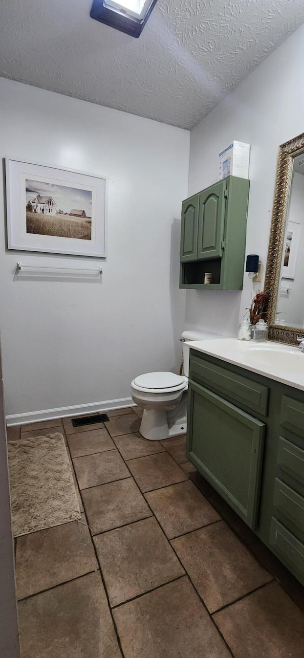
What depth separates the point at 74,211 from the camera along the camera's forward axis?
85.2 inches

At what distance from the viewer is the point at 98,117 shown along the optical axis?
85.6 inches

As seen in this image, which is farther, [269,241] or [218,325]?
[218,325]

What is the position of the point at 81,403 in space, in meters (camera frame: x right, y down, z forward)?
(-0.61, 0.65, 2.44)

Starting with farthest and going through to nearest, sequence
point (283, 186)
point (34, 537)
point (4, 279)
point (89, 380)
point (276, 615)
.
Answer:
1. point (89, 380)
2. point (4, 279)
3. point (283, 186)
4. point (34, 537)
5. point (276, 615)

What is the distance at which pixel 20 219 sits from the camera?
2017mm

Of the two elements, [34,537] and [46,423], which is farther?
[46,423]

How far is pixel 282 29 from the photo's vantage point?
148 cm

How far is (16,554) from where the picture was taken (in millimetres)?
1193

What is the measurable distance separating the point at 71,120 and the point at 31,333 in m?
1.62

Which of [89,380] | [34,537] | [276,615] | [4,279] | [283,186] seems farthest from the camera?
[89,380]

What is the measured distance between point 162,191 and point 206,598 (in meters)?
2.62

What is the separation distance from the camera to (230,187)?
1777 mm

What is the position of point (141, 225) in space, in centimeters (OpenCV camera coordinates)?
(-9, -89, 244)

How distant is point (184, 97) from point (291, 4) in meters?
0.81

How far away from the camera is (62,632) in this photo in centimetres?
92

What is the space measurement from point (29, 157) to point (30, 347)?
138 centimetres

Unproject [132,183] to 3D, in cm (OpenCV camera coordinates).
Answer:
(-16, -122, 235)

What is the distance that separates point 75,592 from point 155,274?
2128 mm

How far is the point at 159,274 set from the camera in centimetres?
256

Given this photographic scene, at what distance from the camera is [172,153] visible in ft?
8.04

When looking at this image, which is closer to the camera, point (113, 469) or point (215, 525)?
point (215, 525)

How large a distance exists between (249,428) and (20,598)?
3.44 feet
